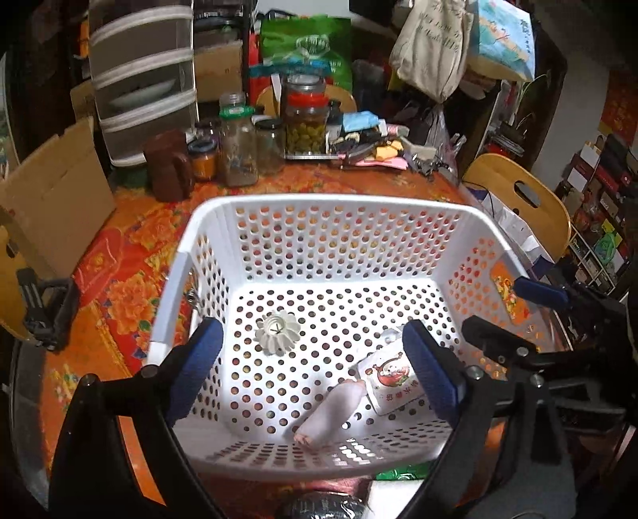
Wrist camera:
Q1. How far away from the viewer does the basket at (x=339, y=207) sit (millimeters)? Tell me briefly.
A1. The basket at (x=339, y=207) lies at roughly 232 millimeters from the camera.

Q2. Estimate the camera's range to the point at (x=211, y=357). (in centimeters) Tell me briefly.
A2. Looking through the camera, the point at (x=211, y=357) is about 9.8 centimeters away.

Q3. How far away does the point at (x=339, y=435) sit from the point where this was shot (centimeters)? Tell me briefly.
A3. In this image, the depth of the point at (x=339, y=435) is roughly 17.4 centimeters.

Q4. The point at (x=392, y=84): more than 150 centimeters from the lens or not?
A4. no

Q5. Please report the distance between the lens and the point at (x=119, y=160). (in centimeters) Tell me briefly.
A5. The depth of the point at (x=119, y=160) is 38.2 centimeters.

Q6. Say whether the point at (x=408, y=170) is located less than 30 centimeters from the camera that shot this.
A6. no

